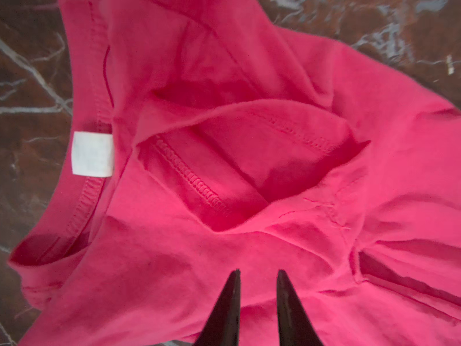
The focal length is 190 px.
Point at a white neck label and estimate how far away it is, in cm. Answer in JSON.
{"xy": [93, 154], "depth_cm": 12.3}
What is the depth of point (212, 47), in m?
0.112
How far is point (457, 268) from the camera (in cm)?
15.7
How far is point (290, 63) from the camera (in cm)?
11.0
